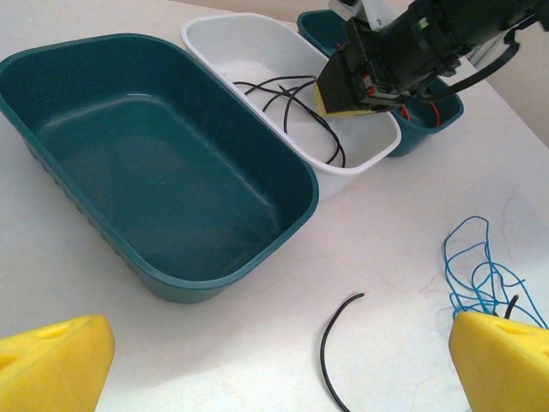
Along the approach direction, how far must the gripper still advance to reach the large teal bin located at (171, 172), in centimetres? Still 22.7 centimetres.
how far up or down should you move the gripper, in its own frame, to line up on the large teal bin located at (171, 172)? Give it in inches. Move 1.4 inches down.
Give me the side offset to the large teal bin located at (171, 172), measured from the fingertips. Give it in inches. Should be 3.9 inches to the left.
